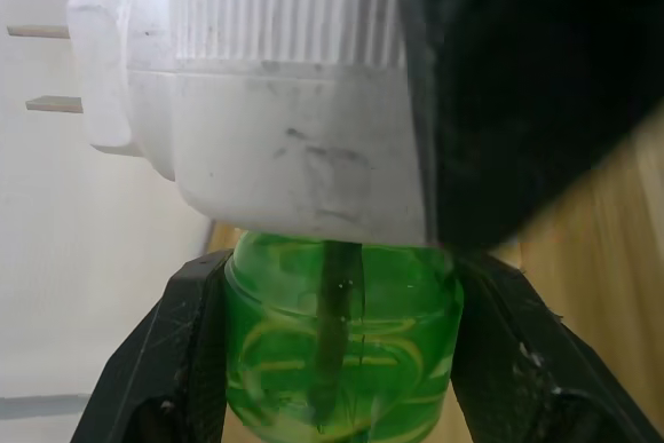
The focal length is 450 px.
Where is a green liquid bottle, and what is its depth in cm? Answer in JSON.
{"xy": [345, 339], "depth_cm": 6.9}
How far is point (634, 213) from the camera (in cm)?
20.0
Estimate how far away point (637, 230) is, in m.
0.20
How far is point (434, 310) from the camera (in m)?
0.07
